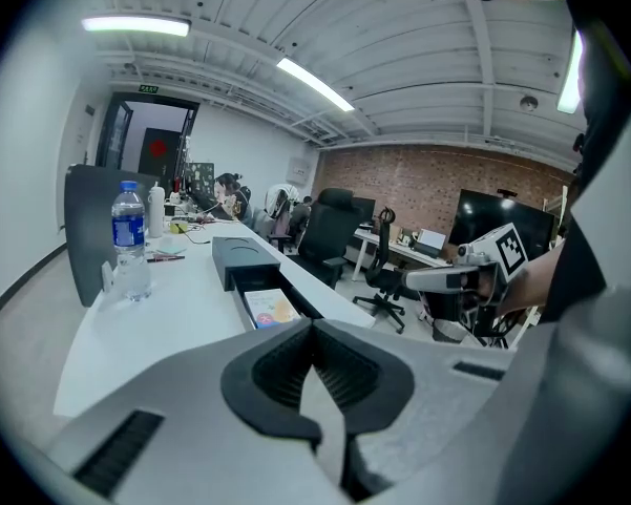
Could you estimate how far pixel <271, 223> is from the camera?
Answer:
About 1.55 metres from the camera.
How far away does pixel <250, 130> sit from the point where this was shot?
Answer:
Pixel <250, 130> sits about 2.69 metres away.
What's the z-distance of pixel <327, 383> from the camera?
Answer:
0.09 metres, roughly.
So how far away from us is pixel <202, 170> in this picture?
Answer:
0.91 metres from the camera.
Can you tell how far pixel <290, 162> is from the camera?
Answer:
Close to 3.56 metres.
Find the distance between pixel <250, 130> and pixel <223, 142>.
Answer:
About 0.65 metres apart.
How much distance separates the camera from pixel <393, 155>?
Answer:
It's 2.54 metres away.
If I'm looking through this camera, how far away is pixel <223, 142>?
Answer:
Estimated at 2.46 metres.
